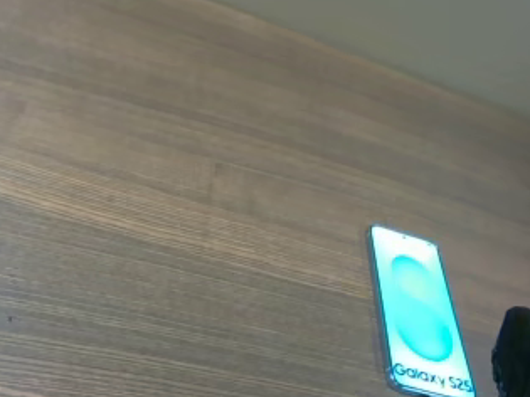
**Question:** Tell me how far into the scene the phone sits, measured from the camera. Report lengths in millimeters.
**Answer:** 388 mm

**Question:** How long is the phone, in millimeters?
**Answer:** 142 mm

